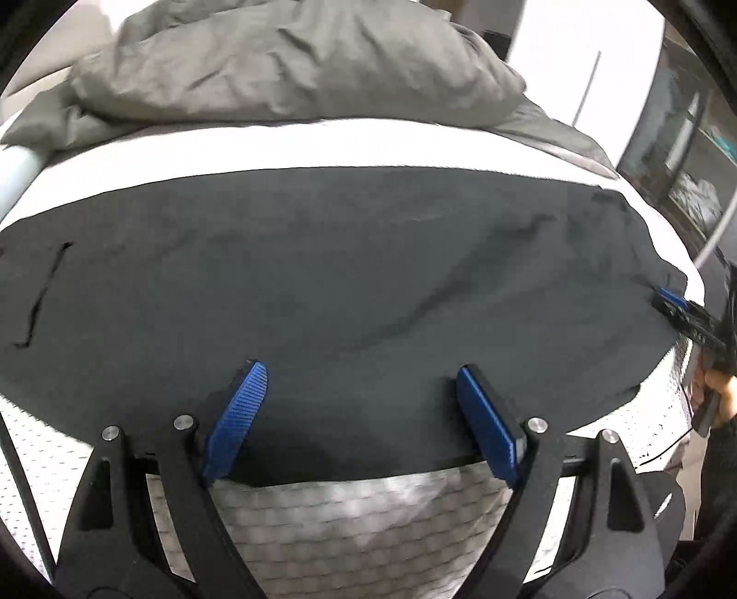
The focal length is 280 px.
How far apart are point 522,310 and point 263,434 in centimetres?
15.9

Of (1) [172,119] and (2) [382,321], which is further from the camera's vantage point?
(1) [172,119]

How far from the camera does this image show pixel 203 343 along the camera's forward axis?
128mm

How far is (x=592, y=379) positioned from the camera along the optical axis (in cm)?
12.6

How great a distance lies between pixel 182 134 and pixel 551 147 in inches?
30.14

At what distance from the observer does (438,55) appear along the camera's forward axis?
0.341m

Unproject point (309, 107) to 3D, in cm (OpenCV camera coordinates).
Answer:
(-8.1, -28.9, 36.5)

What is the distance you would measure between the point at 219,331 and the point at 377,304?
3.37 inches

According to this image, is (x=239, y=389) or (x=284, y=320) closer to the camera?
(x=239, y=389)

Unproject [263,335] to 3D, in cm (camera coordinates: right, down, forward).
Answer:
(-4.9, 2.1, 13.6)

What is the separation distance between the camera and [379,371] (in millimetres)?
128

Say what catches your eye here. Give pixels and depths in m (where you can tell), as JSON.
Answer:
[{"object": "white mattress", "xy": [286, 143]}, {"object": "crumpled grey duvet", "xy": [286, 69], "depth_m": 0.334}]

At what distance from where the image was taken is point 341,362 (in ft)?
0.427

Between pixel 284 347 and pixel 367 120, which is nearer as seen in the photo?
pixel 284 347

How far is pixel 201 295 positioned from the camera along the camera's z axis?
14.6 cm

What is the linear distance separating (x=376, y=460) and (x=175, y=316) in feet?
0.422

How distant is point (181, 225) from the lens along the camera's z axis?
18.0 centimetres

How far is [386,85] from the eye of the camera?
0.360 meters
